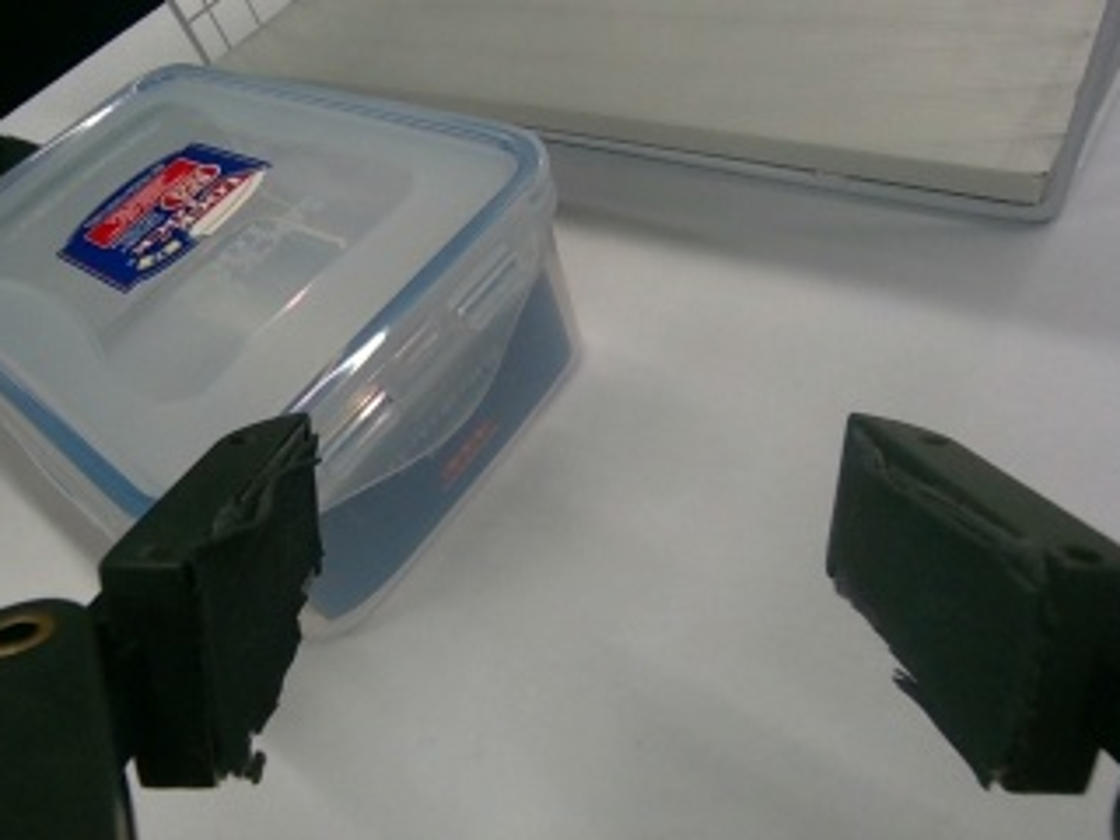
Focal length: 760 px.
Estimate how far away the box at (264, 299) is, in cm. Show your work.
Physical size ~ 12.8 cm
Edge pixels: (71, 493), (447, 117)
Size in the image = sqrt((447 - 71)**2 + (493 - 117)**2) = 532 px
Depth = focal length * physical size / size in the image = 760 * 12.8 / 532 = 18.3 cm
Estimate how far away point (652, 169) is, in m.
0.263
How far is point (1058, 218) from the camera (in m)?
0.202
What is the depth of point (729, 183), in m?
0.248
